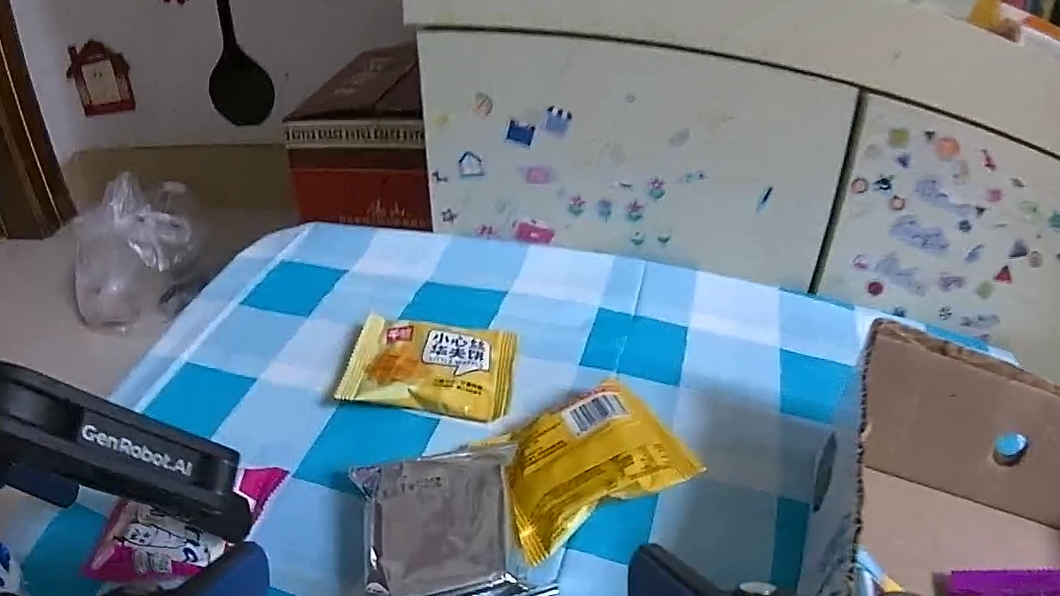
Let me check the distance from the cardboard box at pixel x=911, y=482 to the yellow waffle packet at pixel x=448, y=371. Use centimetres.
23.8cm
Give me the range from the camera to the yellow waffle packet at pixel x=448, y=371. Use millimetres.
328mm.
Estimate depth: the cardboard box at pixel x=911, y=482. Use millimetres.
Estimated at 257mm.
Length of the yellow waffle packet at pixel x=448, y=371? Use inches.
3.3in.
